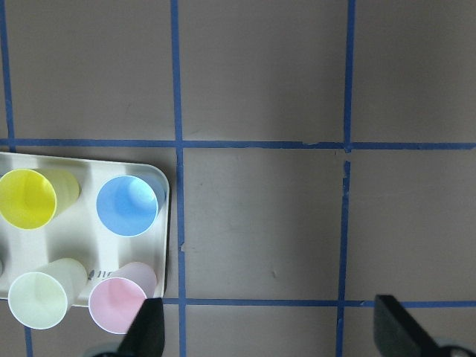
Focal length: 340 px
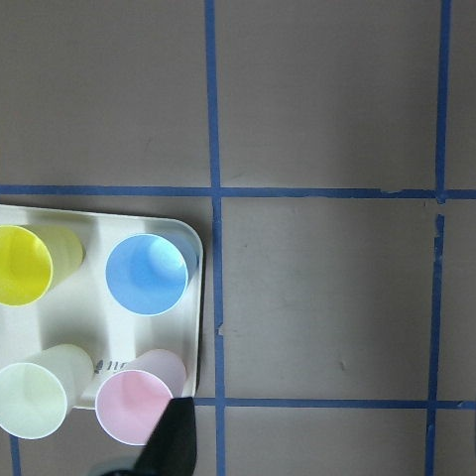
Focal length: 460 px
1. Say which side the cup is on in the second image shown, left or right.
left
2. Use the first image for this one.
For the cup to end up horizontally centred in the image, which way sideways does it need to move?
right
